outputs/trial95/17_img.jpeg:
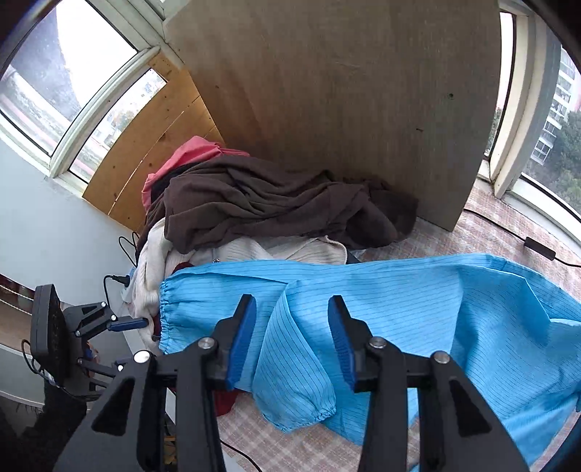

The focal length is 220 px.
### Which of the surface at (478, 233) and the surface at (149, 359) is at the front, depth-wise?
the surface at (149, 359)

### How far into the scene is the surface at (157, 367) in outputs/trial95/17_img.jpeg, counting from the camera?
2.4 in

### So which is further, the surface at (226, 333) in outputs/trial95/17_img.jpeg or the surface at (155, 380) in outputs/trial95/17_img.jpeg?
the surface at (226, 333) in outputs/trial95/17_img.jpeg

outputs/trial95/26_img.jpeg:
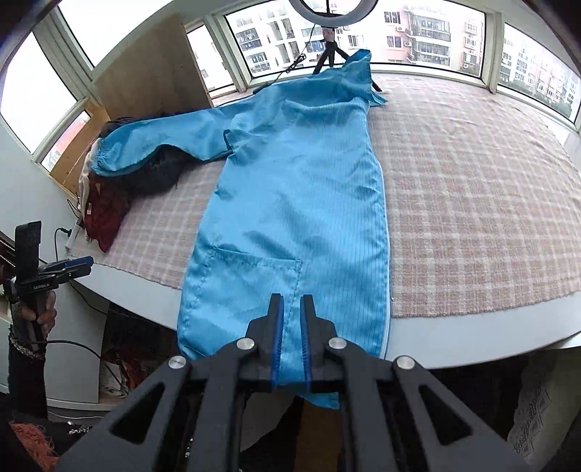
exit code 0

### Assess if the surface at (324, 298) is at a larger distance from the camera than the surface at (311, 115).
no

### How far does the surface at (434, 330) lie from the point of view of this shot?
7.0 in

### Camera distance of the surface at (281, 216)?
10.1 in

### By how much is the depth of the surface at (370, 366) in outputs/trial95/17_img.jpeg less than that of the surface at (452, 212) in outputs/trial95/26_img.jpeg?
6.6 in

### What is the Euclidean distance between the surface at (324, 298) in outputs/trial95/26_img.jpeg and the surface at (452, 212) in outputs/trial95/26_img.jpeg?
7.9 in

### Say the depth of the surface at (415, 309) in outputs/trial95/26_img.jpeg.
7.6 in

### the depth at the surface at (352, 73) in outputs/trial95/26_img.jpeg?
13.5 in

